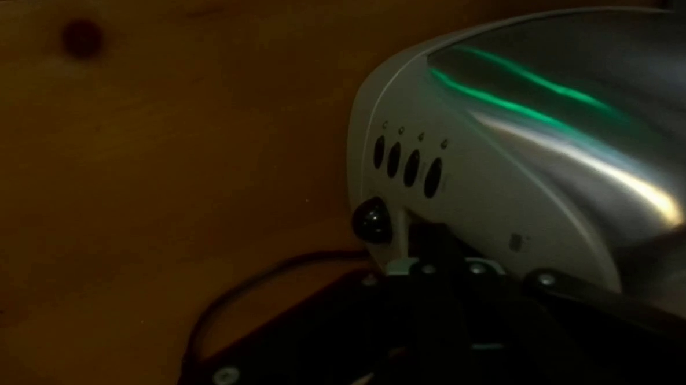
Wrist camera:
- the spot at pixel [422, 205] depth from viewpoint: 18.2 centimetres
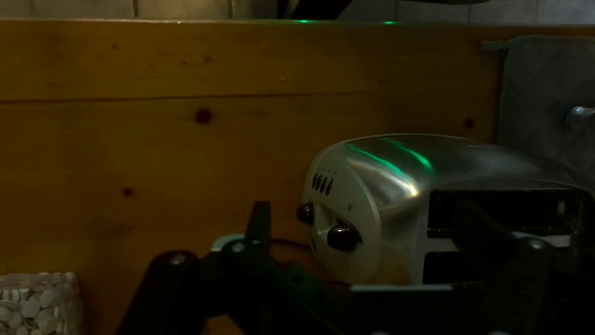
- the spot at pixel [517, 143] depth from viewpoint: 46.3 centimetres
